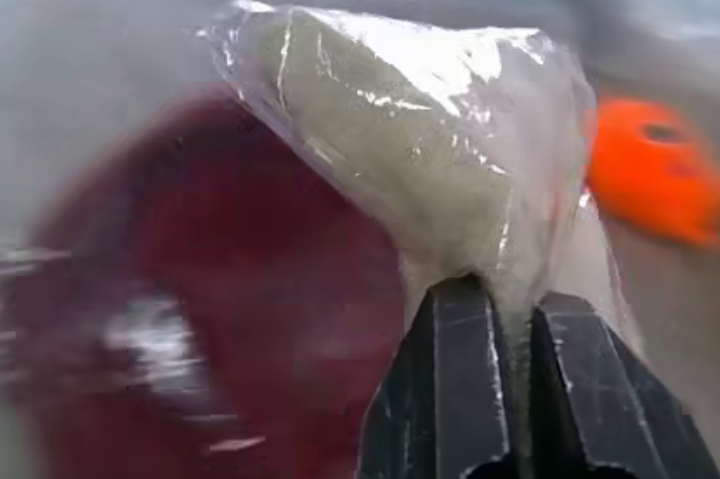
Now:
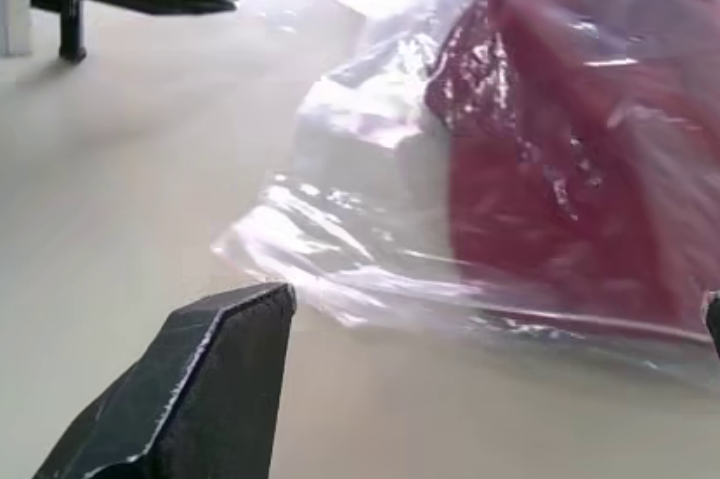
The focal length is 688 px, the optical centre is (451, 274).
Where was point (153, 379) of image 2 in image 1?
on the gripper
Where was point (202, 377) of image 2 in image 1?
on the gripper
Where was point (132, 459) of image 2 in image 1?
on the gripper
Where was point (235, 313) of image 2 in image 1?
on the gripper
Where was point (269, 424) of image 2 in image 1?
on the gripper
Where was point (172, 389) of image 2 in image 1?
on the gripper
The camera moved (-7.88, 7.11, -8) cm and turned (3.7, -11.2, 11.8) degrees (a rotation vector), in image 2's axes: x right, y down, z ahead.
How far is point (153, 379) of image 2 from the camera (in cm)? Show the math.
Match in image 1: it moves with the camera, so can't triangulate
Depth by eye ~ 6.6 cm
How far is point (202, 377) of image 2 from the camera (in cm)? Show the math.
Match in image 1: it moves with the camera, so can't triangulate
Depth by eye ~ 6.7 cm
